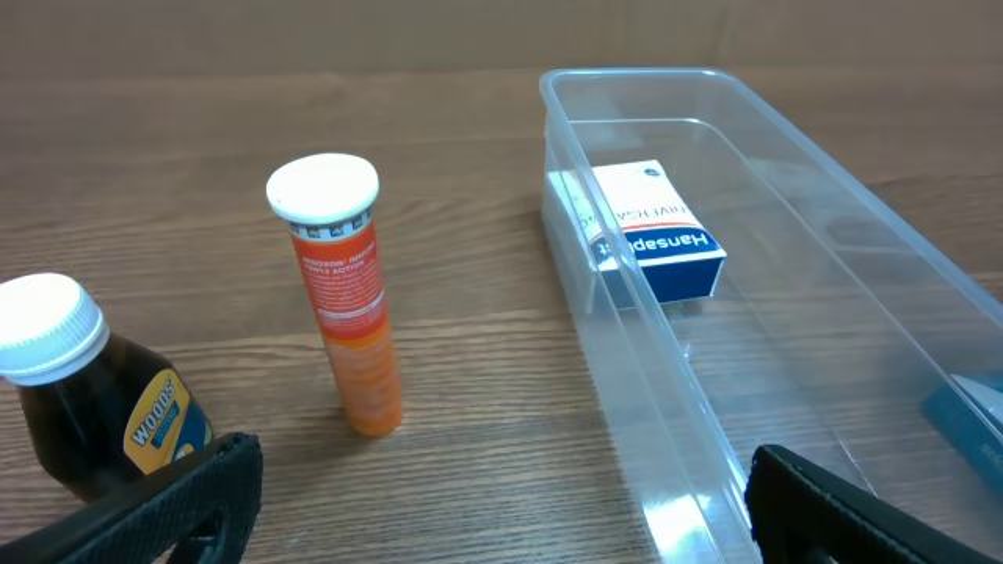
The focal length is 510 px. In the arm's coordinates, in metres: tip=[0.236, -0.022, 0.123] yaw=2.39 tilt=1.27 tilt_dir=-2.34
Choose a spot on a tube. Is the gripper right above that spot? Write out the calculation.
Tube: at (347, 290)
Spot straight below the gripper: below the picture
Error right in the picture ≈ -0.051 m
Error up in the picture ≈ 0.078 m
Picture right, in the arm's axes = (cos(yaw), sin(yaw)) = (cos(2.39), sin(2.39)) = (-0.731, 0.683)
Picture up, in the arm's axes = (-sin(yaw), cos(yaw)) = (-0.683, -0.731)
Move = error right × picture right + error up × picture up = -0.051 × (-0.731, 0.683) + 0.078 × (-0.683, -0.731) = (-0.016, -0.092) m
Target = tip + move = (0.236, -0.022) + (-0.016, -0.092) = (0.220, -0.114) m
Length of the move = √((-0.016)² + (-0.092)²) = 0.093 m
Lined up (within 0.02 m)? 0.093 ≥ 0.02, so no
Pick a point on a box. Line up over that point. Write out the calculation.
Box: at (651, 235)
Spot straight below the gripper: below the picture
Error right in the picture ≈ 0.088 m
Error up in the picture ≈ 0.184 m
Picture right, in the arm's axes = (cos(yaw), sin(yaw)) = (cos(2.39), sin(2.39)) = (-0.731, 0.683)
Picture up, in the arm's axes = (-sin(yaw), cos(yaw)) = (-0.683, -0.731)
Move = error right × picture right + error up × picture up = 0.088 × (-0.731, 0.683) + 0.184 × (-0.683, -0.731) = (-0.190, -0.074) m
Target = tip + move = (0.236, -0.022) + (-0.190, -0.074) = (0.046, -0.096) m
Length of the move = √((-0.190)² + (-0.074)²) = 0.204 m
Lined up before moving (within 0.02 m)? 0.204 ≥ 0.02, so no
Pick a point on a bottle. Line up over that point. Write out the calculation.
Bottle: at (86, 398)
Spot straight below the gripper: below the picture
Error right in the picture ≈ -0.129 m
Error up in the picture ≈ 0.045 m
Picture right, in the arm's axes = (cos(yaw), sin(yaw)) = (cos(2.39), sin(2.39)) = (-0.731, 0.683)
Picture up, in the arm's axes = (-sin(yaw), cos(yaw)) = (-0.683, -0.731)
Move = error right × picture right + error up × picture up = -0.129 × (-0.731, 0.683) + 0.045 × (-0.683, -0.731) = (0.064, -0.121) m
Target = tip + move = (0.236, -0.022) + (0.064, -0.121) = (0.300, -0.143) m
Length of the move = √(0.064² + (-0.121)²) = 0.137 m
Lined up before moving (within 0.02 m)? 0.137 ≥ 0.02, so no
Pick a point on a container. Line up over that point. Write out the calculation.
Container: at (815, 298)
Spot straight below the gripper: below the picture
Error right in the picture ≈ 0.174 m
Error up in the picture ≈ 0.149 m
Picture right, in the arm's axes = (cos(yaw), sin(yaw)) = (cos(2.39), sin(2.39)) = (-0.731, 0.683)
Picture up, in the arm's axes = (-sin(yaw), cos(yaw)) = (-0.683, -0.731)
Move = error right × picture right + error up × picture up = 0.174 × (-0.731, 0.683) + 0.149 × (-0.683, -0.731) = (-0.229, 0.010) m
Target = tip + move = (0.236, -0.022) + (-0.229, 0.010) = (0.007, -0.012) m
Length of the move = √((-0.229)² + 0.010²) = 0.229 m
Lined up before moving (within 0.02 m)? 0.229 ≥ 0.02, so no
